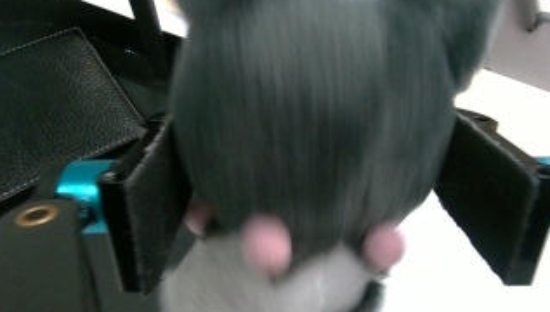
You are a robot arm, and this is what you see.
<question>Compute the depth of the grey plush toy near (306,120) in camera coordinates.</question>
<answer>3.0 in</answer>
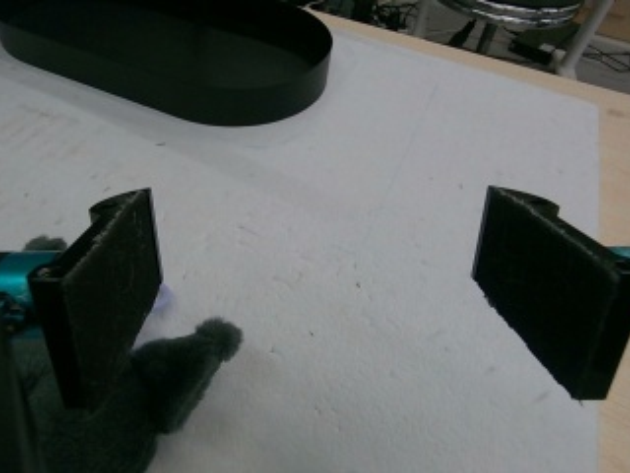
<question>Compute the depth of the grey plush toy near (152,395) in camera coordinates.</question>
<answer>5.4 in</answer>
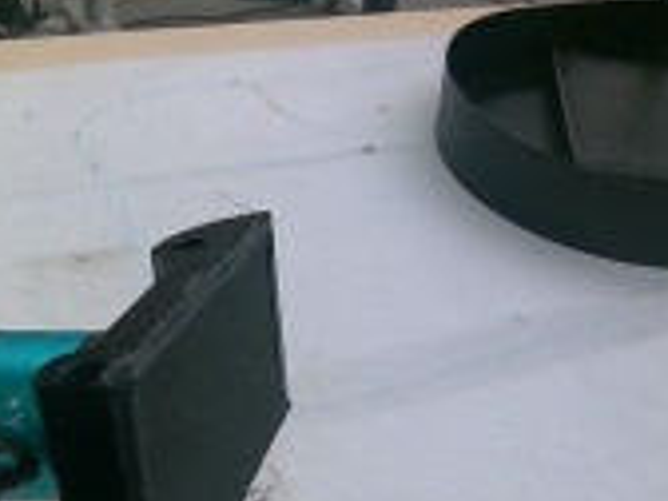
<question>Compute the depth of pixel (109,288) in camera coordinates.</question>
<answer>10.1 in</answer>
